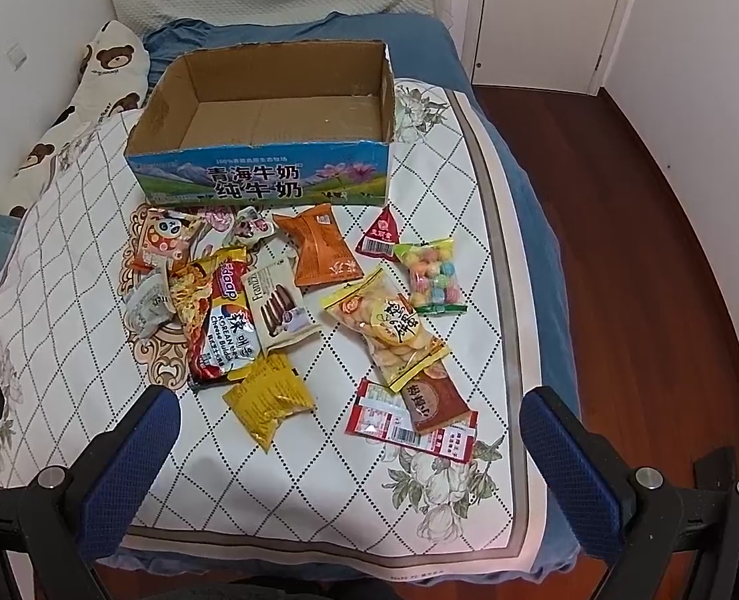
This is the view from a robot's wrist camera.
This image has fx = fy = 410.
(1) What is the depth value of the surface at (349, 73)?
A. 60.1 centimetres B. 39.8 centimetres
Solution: A
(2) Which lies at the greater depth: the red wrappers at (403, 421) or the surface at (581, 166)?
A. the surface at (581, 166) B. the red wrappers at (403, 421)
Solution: A
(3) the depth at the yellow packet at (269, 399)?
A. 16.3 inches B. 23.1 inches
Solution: A
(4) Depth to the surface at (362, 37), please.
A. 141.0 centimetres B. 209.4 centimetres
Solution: A
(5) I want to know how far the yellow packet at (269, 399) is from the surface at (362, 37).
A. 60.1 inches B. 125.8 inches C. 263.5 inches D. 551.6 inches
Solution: A
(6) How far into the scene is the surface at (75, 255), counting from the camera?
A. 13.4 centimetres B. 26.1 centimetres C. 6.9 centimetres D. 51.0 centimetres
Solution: D
